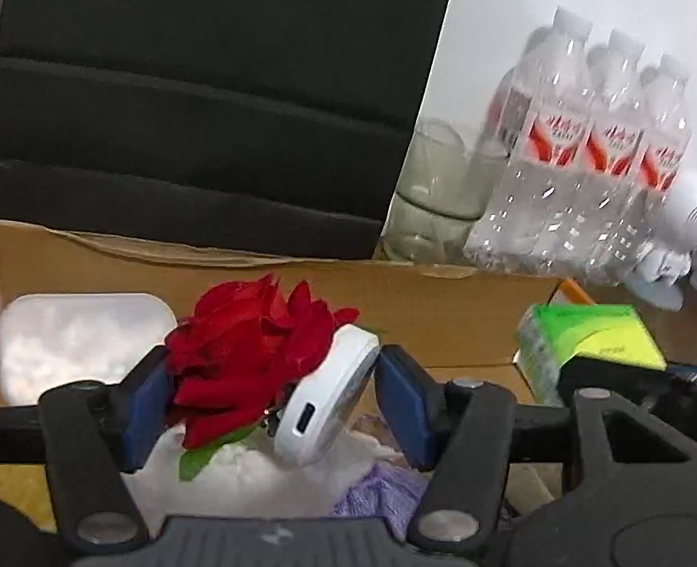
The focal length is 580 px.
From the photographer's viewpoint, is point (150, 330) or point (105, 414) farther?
point (150, 330)

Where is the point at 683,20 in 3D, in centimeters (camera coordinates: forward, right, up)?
(44.9, 33.1, 23.6)

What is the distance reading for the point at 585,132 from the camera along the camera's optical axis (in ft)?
1.44

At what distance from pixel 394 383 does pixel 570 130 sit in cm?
37.3

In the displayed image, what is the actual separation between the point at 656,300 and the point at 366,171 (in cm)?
36.7

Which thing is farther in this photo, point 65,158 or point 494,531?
point 65,158

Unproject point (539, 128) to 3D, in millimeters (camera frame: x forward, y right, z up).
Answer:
(425, 151, 116)

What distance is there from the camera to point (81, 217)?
33.1 centimetres

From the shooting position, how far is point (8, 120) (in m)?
0.29

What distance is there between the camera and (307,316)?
139 millimetres

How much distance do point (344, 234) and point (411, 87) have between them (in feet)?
0.34

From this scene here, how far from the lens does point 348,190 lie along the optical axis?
1.164 feet

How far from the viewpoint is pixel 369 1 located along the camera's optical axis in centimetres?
29.4

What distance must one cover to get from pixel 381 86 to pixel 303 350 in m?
0.23

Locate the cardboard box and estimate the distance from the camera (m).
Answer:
(205,266), 0.276 m

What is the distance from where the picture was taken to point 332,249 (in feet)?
1.23

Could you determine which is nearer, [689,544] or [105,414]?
[689,544]

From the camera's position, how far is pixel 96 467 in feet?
0.24
